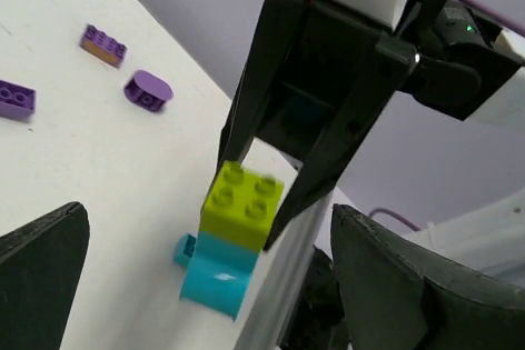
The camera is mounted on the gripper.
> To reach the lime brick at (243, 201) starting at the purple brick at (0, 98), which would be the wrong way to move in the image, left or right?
left
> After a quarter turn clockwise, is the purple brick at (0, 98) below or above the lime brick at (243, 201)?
above
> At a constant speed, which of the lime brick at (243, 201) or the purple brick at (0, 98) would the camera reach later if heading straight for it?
the purple brick
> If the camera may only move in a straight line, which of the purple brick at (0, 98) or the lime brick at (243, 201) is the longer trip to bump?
the purple brick
